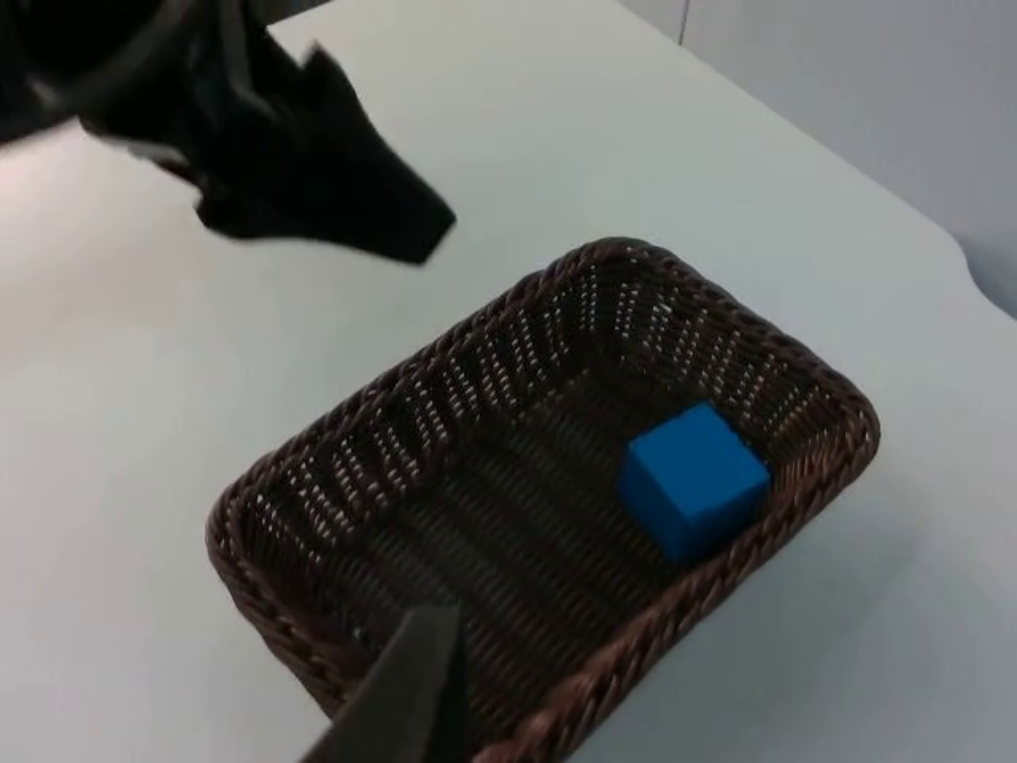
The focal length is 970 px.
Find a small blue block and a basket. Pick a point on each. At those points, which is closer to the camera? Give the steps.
Small blue block: at (693, 485), depth ≈ 45.5 cm
Basket: at (456, 484), depth ≈ 51.7 cm
Depths: 45.5 < 51.7
Closer: small blue block
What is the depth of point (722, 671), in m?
0.470
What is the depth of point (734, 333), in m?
0.516
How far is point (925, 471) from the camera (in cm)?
54.0
